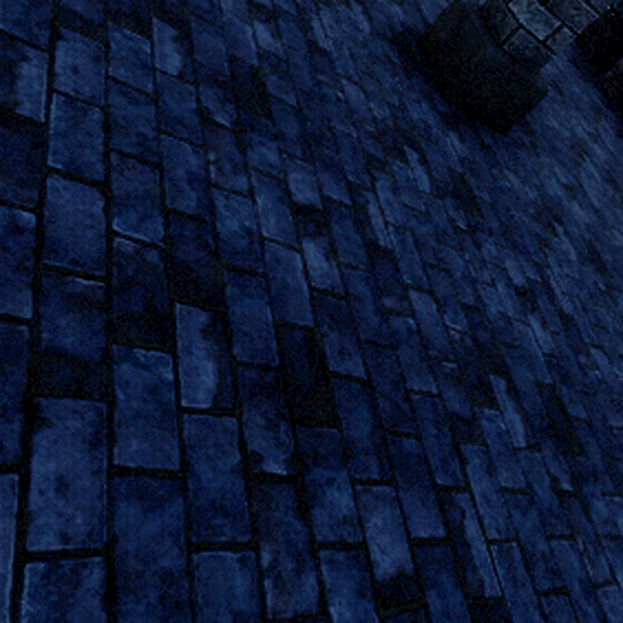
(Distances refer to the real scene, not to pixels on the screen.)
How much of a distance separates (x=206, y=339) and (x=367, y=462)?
0.65 metres

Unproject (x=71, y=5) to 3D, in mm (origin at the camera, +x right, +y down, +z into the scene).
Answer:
(-881, -1168, 2788)

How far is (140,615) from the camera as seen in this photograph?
67.4 inches

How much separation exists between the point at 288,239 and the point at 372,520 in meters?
1.10

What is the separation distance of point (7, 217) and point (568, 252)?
363 cm

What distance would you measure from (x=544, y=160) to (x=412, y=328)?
10.7ft

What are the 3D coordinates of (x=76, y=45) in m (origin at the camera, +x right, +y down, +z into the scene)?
(-0.82, -0.97, 2.67)

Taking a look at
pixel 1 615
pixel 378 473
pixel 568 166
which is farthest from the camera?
pixel 568 166

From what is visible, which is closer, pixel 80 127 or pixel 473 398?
pixel 80 127

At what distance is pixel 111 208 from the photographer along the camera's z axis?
2.33 metres

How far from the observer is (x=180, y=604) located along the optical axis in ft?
5.82

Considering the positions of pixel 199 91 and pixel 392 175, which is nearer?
pixel 199 91

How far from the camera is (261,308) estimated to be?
97.6 inches

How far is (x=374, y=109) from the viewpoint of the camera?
397cm

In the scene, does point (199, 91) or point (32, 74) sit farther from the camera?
point (199, 91)

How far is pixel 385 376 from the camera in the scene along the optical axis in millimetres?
2672

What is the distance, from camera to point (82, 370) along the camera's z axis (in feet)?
6.43

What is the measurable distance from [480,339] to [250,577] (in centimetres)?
171

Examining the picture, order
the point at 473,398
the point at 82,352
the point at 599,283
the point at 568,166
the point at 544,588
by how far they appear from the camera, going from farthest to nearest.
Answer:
1. the point at 568,166
2. the point at 599,283
3. the point at 473,398
4. the point at 544,588
5. the point at 82,352

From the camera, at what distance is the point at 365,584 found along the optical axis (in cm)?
210

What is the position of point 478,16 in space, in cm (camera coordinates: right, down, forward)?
(118, -210, 471)

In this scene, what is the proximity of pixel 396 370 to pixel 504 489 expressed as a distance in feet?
2.05

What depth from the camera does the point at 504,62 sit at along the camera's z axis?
4.56 metres
